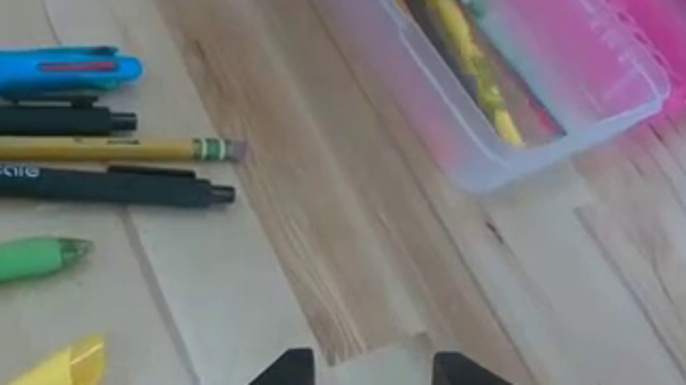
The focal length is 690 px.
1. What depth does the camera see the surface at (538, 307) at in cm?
28.2
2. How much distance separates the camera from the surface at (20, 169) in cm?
20.9
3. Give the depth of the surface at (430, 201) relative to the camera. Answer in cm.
29.0
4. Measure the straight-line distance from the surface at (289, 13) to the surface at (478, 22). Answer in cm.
9.6
